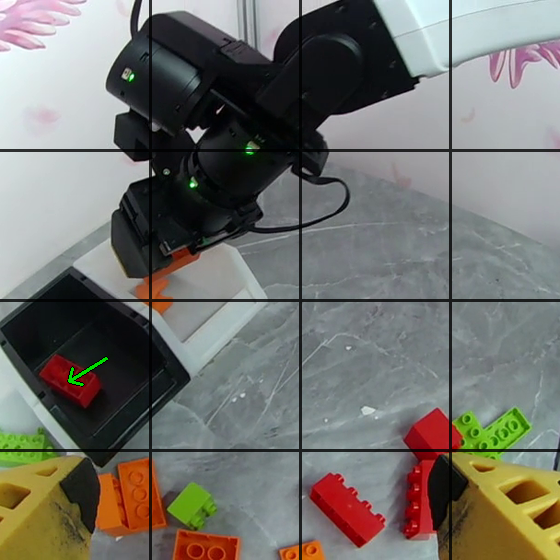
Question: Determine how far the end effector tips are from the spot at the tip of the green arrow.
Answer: 13 in.

